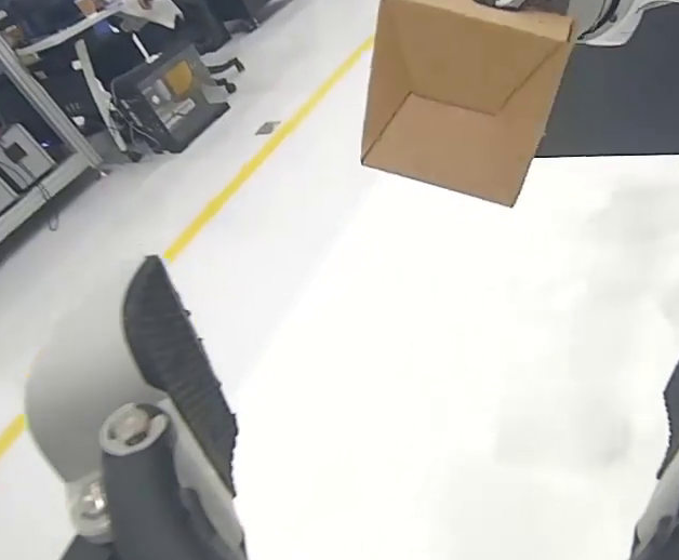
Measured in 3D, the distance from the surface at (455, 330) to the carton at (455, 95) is 36 cm.
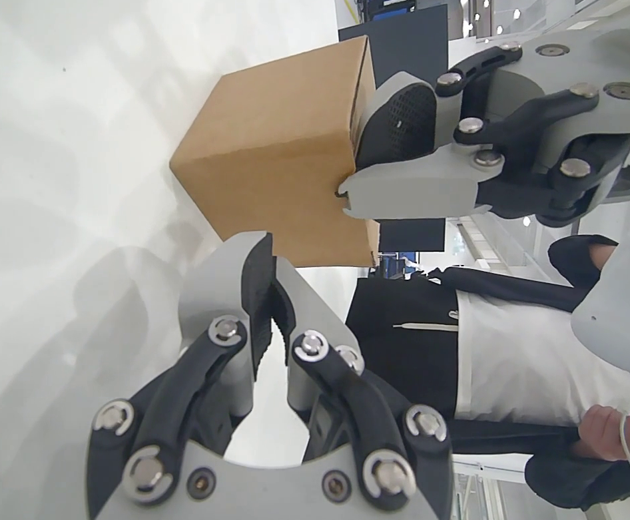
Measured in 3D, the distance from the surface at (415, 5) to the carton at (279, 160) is 781 cm.
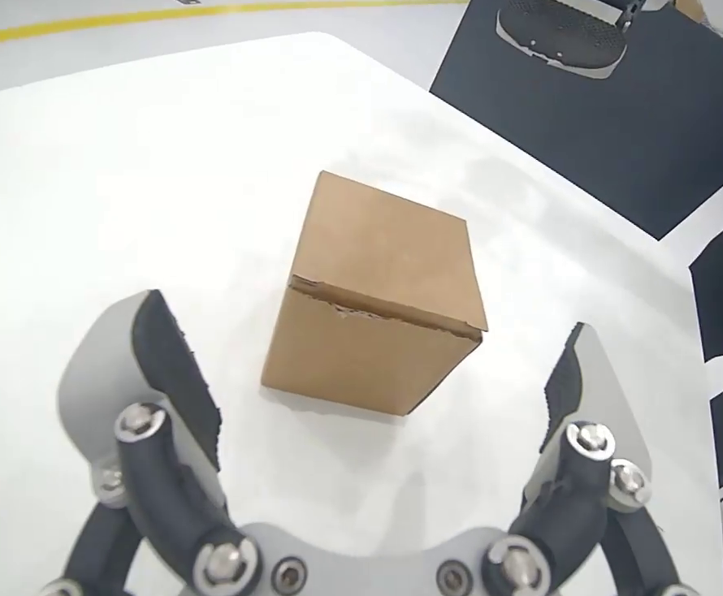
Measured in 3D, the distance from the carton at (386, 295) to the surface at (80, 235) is 20 cm.
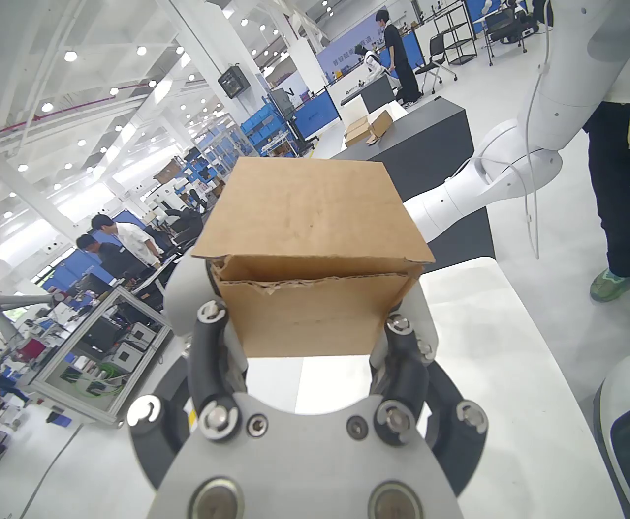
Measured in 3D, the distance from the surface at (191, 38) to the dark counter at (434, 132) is 828 cm.
